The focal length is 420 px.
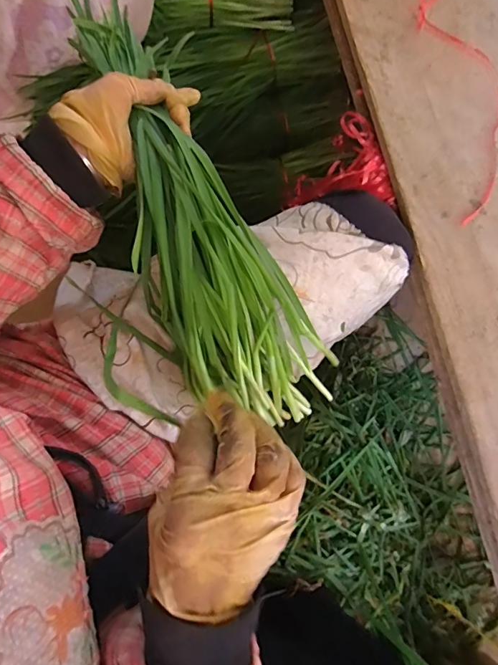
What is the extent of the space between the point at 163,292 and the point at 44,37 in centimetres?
40.2

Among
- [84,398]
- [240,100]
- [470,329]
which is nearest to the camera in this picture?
[84,398]

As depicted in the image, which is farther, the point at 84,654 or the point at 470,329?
the point at 470,329

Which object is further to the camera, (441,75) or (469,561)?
(469,561)

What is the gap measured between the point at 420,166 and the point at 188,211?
24.3 cm

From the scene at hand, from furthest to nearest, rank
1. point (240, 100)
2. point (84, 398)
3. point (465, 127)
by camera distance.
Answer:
1. point (240, 100)
2. point (465, 127)
3. point (84, 398)

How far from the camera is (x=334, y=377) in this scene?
2.192ft

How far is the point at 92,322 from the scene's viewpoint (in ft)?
1.235

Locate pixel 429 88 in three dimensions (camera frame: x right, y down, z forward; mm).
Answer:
(185, -251, 429)

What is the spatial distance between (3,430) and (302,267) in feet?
0.805

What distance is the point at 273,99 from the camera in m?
0.664

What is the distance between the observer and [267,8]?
1.860ft

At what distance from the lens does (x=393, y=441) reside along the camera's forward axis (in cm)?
72.7

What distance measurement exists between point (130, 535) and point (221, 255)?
21.4cm

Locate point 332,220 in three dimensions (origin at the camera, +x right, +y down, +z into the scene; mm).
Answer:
(70, -96, 357)

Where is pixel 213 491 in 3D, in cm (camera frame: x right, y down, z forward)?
(-2.0, 8.6, 23.7)

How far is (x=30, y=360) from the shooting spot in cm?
35.6

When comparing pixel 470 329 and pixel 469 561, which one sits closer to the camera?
pixel 470 329

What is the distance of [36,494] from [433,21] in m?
0.567

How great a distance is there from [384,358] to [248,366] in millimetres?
511

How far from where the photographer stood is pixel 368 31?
432mm

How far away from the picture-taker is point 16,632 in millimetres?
214

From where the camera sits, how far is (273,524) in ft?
0.817
